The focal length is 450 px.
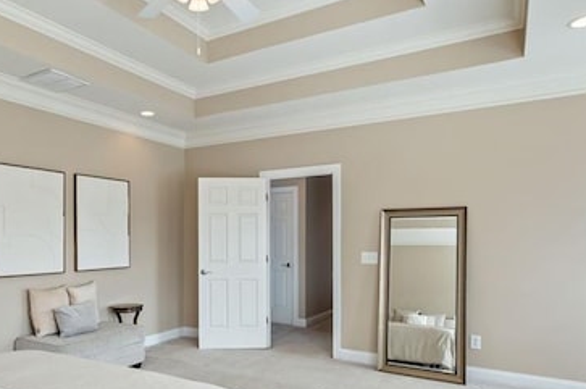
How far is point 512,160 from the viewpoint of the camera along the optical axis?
14.6ft

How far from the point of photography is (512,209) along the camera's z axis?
4.40 m

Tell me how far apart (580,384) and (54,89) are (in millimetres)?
5142

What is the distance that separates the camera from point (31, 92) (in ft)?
12.4

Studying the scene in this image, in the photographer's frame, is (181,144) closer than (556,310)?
No

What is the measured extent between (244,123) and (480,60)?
2.43 metres

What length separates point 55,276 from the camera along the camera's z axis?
3.92 meters

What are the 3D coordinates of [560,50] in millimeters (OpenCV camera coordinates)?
(1894, -1020, 3835)

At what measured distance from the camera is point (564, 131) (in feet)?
14.1

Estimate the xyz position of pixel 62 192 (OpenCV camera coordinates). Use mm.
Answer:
(-2258, -21, 4049)

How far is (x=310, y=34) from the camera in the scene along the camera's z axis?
3.84 m

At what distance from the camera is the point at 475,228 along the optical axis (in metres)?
4.49

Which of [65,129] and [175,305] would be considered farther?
[175,305]

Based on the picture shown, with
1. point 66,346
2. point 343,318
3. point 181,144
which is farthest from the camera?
point 181,144

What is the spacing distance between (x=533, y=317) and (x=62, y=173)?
4.48 m

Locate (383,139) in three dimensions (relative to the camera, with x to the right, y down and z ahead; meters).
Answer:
(0.86, -0.53, 4.87)

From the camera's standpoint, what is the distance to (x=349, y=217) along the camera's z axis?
495 centimetres

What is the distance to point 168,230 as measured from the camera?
18.0 ft

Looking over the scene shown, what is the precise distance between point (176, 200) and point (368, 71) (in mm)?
2798

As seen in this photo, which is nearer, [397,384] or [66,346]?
[66,346]

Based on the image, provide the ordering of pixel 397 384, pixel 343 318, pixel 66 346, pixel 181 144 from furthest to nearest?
pixel 181 144 > pixel 343 318 > pixel 397 384 > pixel 66 346

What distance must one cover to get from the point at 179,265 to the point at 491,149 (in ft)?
12.0

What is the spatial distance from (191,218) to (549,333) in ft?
12.8
